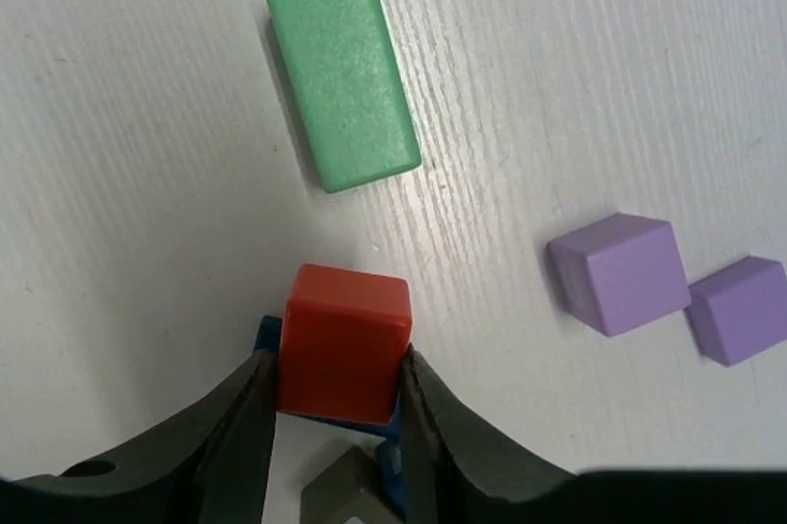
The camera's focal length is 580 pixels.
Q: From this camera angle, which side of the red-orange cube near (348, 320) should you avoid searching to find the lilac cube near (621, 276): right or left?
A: left
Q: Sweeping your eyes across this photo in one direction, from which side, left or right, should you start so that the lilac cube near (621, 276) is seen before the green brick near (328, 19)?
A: right
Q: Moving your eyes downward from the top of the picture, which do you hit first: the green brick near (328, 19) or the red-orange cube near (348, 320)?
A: the green brick
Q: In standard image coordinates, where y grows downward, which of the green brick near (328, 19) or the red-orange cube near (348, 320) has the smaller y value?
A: the green brick
